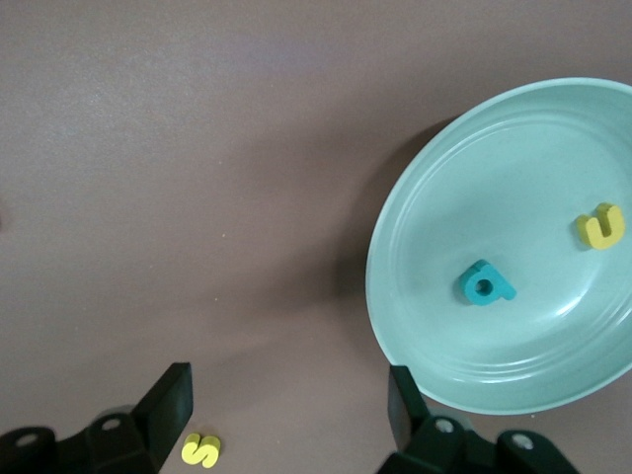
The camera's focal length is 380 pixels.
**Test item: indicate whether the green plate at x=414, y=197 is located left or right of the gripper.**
I'd say right.

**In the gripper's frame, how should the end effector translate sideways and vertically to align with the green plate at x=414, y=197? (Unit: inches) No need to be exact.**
It's 3 inches right and 3 inches up.

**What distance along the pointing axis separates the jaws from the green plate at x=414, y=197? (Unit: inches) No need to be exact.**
Around 2 inches forward.

